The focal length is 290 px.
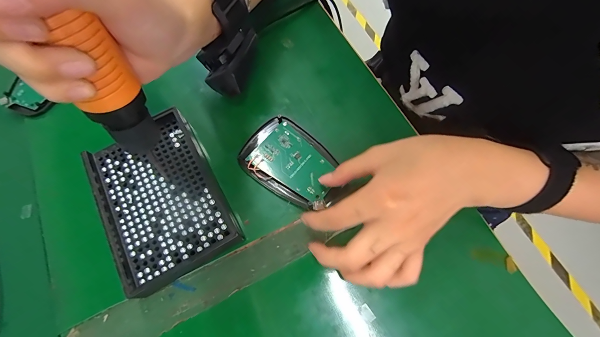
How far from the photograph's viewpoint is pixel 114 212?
0.239 m

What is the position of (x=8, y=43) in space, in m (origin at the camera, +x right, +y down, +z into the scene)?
(-0.116, -0.050, 0.114)

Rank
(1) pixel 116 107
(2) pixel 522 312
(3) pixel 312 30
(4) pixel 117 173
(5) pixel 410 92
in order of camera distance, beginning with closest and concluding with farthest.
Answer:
1. (1) pixel 116 107
2. (2) pixel 522 312
3. (4) pixel 117 173
4. (5) pixel 410 92
5. (3) pixel 312 30

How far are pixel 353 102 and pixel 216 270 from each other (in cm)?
19.9

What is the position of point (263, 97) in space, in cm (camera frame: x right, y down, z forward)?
(-3.8, -7.4, 29.8)

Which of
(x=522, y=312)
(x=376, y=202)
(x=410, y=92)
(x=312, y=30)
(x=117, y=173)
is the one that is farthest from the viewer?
(x=312, y=30)

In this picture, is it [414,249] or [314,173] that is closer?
[414,249]

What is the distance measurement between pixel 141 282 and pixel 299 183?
0.477 feet

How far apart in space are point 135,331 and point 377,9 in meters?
0.640

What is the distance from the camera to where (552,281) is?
3.587ft

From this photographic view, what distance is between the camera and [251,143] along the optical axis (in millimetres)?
268

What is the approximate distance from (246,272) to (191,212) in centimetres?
6.7

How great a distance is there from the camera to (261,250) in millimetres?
236

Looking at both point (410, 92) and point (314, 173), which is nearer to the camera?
point (314, 173)

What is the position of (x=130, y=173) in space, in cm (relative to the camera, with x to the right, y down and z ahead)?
(-15.0, 0.4, 25.2)

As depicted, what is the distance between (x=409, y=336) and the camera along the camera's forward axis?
0.209 meters

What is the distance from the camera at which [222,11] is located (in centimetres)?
21.7

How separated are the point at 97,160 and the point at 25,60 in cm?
16.0

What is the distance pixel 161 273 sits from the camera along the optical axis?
220 mm

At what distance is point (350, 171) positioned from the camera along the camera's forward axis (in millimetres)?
225

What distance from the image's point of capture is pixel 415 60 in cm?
26.1

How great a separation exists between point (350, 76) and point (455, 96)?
0.101 meters
